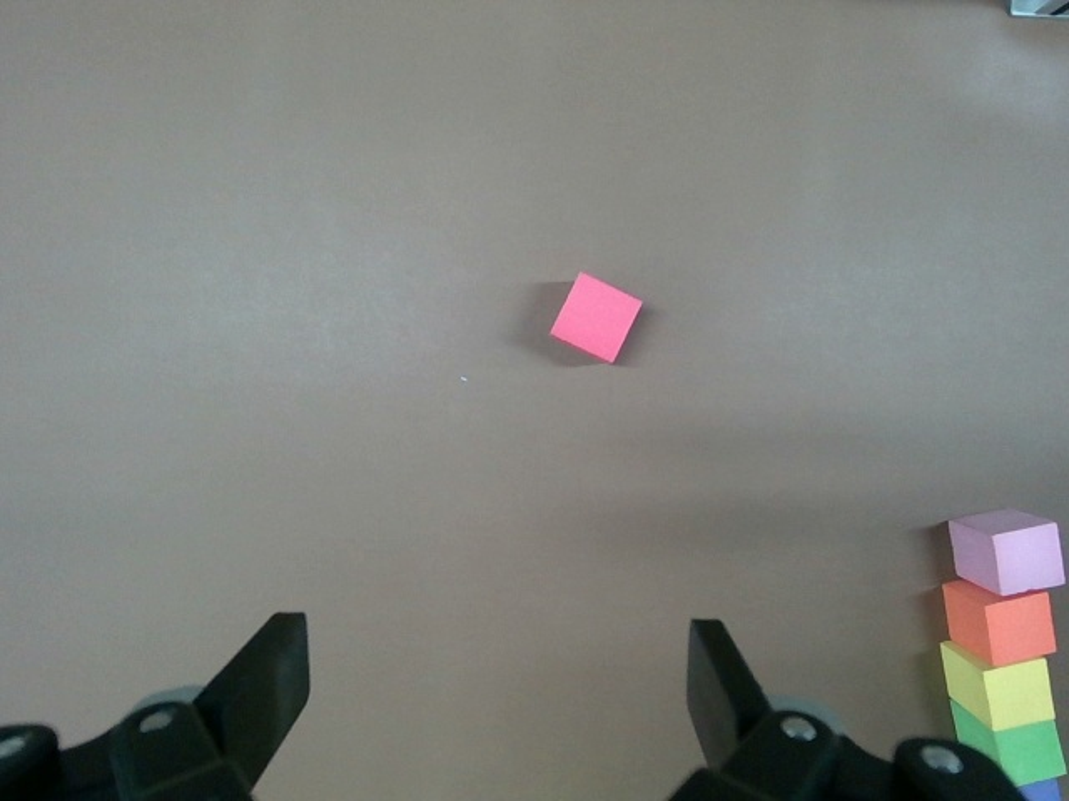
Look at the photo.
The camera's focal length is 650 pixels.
**Question:** Seen from the camera, does reaching the light pink block at (595, 317) from its left put the hand between the orange block at (1008, 629) and the light pink block at (595, 317)?
**Answer:** no

**Question:** Suppose the image is mirrored across its vertical midline. Is the orange block at (1008, 629) then left or right of centre?
**Answer:** left

**Question:** Seen from the camera, in which direction would pushing the light pink block at (595, 317) sideways never bring it nearer to the green block at (1026, 751): left or right?
**Answer:** left

**Question:** If the goal is to get the yellow block at (1008, 696) nearer the photo's vertical midline, should I tap its right or left side?
**Answer:** right

